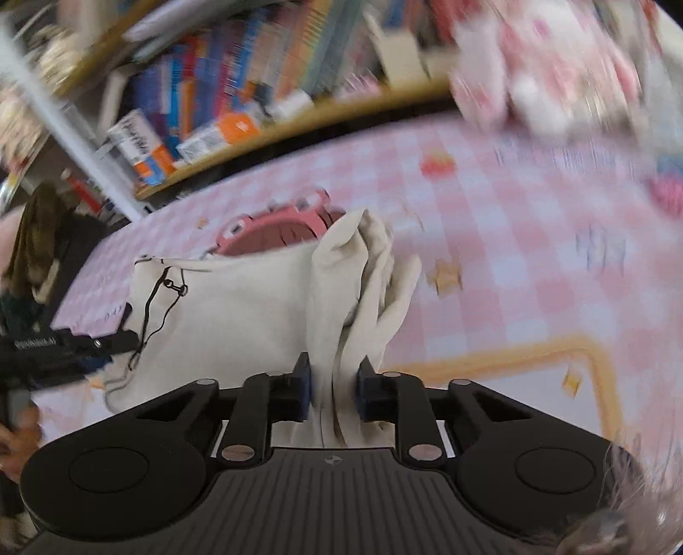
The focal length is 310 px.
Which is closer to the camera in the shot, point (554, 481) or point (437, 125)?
point (554, 481)

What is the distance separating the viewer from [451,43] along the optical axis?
1.038 ft

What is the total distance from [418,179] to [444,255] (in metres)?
0.099

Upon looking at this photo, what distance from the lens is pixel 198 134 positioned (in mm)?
453

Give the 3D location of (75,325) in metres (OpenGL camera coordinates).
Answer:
(-0.443, -0.073, -0.424)

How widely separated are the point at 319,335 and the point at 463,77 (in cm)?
32.8

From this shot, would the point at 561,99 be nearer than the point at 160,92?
Yes

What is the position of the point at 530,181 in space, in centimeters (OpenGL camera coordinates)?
(17.4, 8.9, -22.8)

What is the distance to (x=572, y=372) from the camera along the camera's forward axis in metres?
0.137

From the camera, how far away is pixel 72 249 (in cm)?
56.4

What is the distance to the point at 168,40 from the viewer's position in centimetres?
33.1

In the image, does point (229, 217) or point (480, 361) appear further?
point (229, 217)

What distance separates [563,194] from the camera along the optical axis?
206 millimetres

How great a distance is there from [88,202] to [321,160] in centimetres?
64.2

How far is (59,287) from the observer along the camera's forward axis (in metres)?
0.533

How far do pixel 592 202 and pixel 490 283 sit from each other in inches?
5.02

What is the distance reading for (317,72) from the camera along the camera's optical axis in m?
0.401
